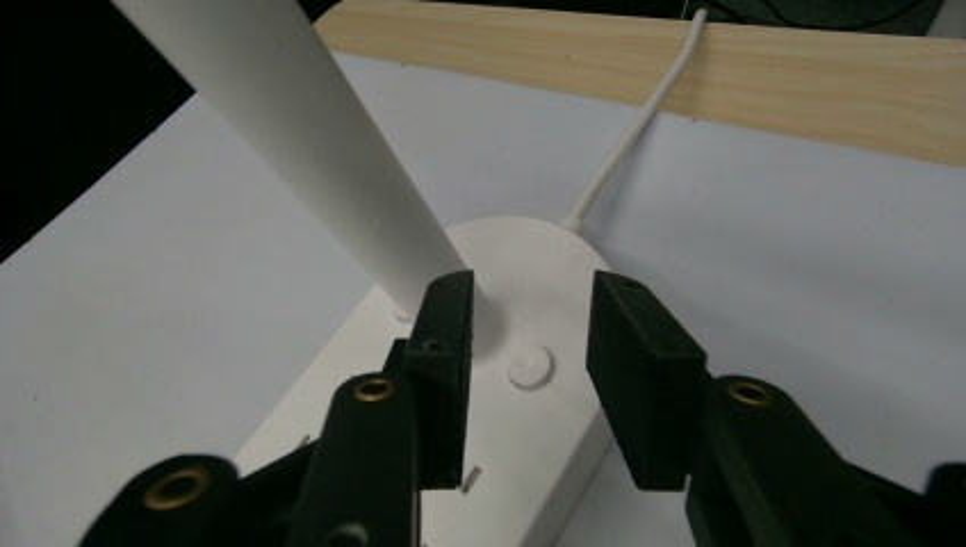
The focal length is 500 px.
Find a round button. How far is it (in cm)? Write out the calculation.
Location: (529, 368)
Endpoints: (509, 366), (552, 366)
Span in pixels = 552 - 509 = 43 px
Actual span: about 1.3 cm
Distance from the camera = focal length * actual span / span in pixels = 500 * 1.3 / 43 = 15.1 cm
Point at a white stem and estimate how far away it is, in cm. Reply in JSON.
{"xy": [308, 137], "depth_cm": 8.6}
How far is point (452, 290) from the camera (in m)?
0.10
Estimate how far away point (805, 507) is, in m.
0.05
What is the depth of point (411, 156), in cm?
27.4
